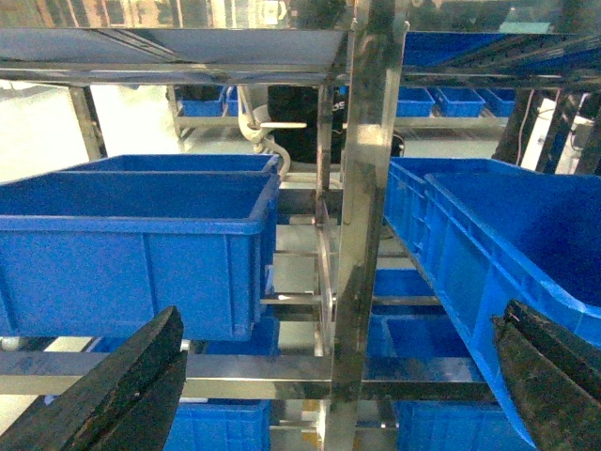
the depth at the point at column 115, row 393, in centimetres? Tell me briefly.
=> It's 7.4 cm away.
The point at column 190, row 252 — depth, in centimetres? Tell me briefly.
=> About 46.1 cm from the camera.
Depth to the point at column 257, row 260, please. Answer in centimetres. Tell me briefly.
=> About 49.6 cm from the camera.
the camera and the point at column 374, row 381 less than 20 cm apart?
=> No
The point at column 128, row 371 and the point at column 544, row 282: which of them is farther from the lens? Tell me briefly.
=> The point at column 544, row 282 is the farther one.
